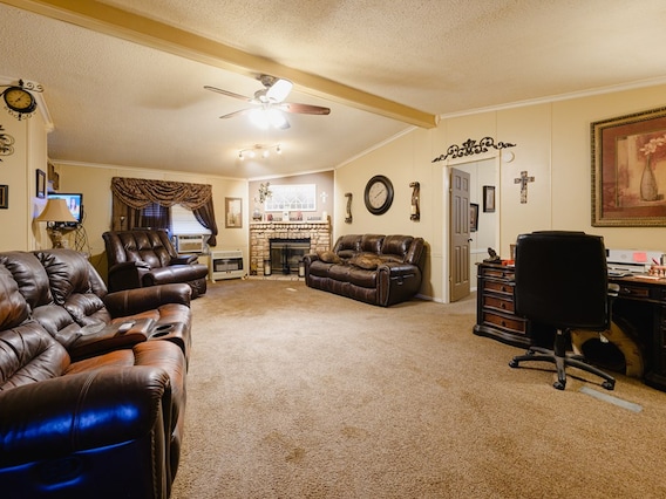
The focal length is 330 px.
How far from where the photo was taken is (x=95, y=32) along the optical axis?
2377mm

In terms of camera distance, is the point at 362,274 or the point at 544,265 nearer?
the point at 544,265

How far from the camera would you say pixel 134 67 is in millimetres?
2900

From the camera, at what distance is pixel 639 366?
2.36 meters

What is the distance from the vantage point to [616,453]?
1.58 meters

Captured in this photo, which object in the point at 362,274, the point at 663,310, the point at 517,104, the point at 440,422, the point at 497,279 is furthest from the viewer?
the point at 362,274

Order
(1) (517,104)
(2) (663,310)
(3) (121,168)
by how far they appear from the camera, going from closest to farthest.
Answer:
(2) (663,310) → (1) (517,104) → (3) (121,168)

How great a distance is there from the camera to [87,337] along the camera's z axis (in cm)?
180

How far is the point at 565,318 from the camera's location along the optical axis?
2205 mm

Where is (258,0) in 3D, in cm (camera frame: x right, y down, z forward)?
(-49, -164, 214)

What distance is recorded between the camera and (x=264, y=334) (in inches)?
132

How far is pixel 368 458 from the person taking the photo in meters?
1.53

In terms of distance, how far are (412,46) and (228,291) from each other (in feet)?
15.5

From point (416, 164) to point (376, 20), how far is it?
2987 mm

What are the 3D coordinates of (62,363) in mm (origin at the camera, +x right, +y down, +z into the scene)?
(-1351, 572, 1605)

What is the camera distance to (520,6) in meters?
2.20

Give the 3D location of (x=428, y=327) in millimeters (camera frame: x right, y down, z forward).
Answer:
(1050, 861, 3606)

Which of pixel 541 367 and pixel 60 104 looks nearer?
pixel 541 367

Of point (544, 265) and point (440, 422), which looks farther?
point (544, 265)

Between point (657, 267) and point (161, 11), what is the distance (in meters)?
4.12

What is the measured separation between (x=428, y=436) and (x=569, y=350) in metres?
2.13

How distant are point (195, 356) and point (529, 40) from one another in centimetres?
373

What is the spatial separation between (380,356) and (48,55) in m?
3.72
